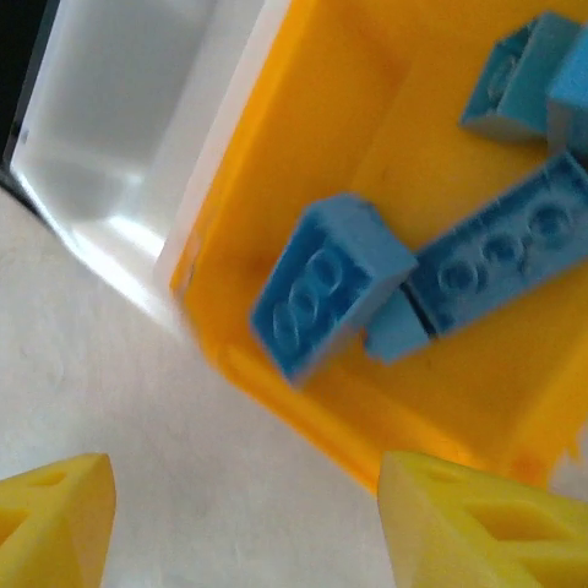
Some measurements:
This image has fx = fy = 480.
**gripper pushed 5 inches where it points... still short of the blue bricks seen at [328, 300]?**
No.

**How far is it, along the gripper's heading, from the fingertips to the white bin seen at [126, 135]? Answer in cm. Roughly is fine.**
The white bin seen at [126, 135] is 21 centimetres ahead.

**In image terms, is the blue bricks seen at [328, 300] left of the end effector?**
No.

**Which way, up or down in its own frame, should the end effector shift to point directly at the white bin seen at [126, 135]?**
For pointing at the white bin seen at [126, 135], the required vertical shift in the gripper frame is up.

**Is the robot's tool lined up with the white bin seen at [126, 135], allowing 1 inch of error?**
No.

